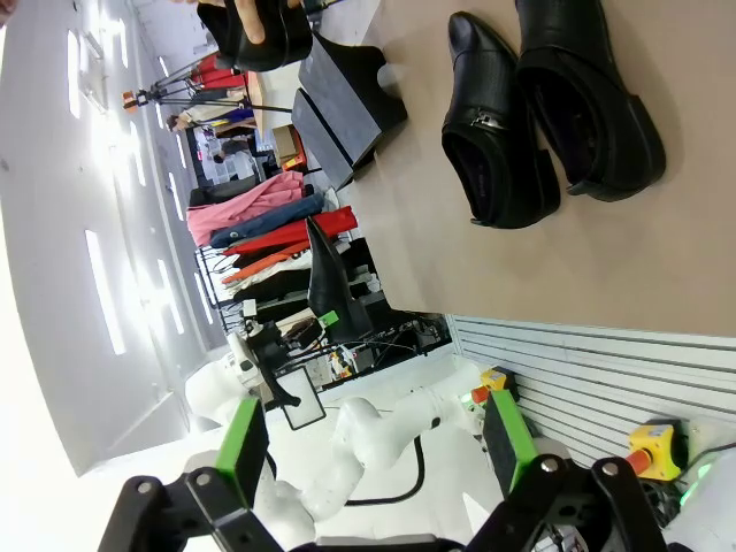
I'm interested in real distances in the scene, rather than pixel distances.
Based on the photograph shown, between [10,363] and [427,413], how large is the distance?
7.810 feet

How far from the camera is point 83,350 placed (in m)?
2.569

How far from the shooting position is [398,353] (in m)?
3.854

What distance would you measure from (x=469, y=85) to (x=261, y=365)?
60.5 cm

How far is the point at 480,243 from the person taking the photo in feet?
2.101

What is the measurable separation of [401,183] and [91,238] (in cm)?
349.8

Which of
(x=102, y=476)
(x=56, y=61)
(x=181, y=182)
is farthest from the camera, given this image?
(x=181, y=182)

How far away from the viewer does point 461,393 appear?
3.401 ft

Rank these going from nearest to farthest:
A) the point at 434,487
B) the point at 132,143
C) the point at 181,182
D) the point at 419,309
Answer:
the point at 419,309 → the point at 434,487 → the point at 132,143 → the point at 181,182

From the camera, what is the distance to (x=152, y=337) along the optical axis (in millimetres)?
4230

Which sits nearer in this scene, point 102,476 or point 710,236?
point 710,236

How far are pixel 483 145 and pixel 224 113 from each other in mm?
4245

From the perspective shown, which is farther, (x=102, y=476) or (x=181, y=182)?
(x=181, y=182)

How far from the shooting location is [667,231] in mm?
307

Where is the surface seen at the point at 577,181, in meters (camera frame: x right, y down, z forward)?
(0.170, -0.083, 0.303)

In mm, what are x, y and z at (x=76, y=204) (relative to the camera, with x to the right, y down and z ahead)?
(-2569, -700, 3010)

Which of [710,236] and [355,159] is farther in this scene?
[355,159]

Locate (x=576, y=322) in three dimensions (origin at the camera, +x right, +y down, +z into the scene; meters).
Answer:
(0.259, 0.048, 0.475)

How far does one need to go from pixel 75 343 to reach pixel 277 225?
5.940 feet

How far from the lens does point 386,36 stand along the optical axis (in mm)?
665

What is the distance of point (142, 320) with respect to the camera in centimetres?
407.9

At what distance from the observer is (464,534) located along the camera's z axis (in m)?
1.336

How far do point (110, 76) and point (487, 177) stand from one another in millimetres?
6148
